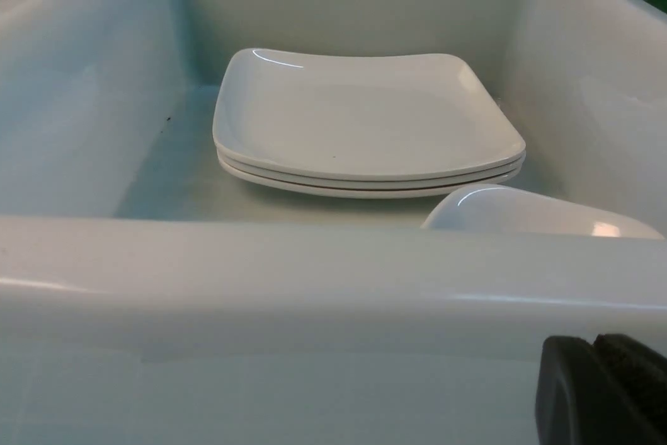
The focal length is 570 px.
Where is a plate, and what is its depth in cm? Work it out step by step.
Location: (363, 118)
Endpoints: (214, 112), (508, 120)
Size in pixels = sqrt((508 - 214)^2 + (120 - 112)^2) = 294 px
Real size ≈ 23.9 cm
Distance from the camera = focal length * real size / size in pixels = 570 * 23.9 / 294 = 46.3 cm
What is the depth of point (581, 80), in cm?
44.2
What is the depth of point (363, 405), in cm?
14.9
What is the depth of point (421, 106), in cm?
51.5
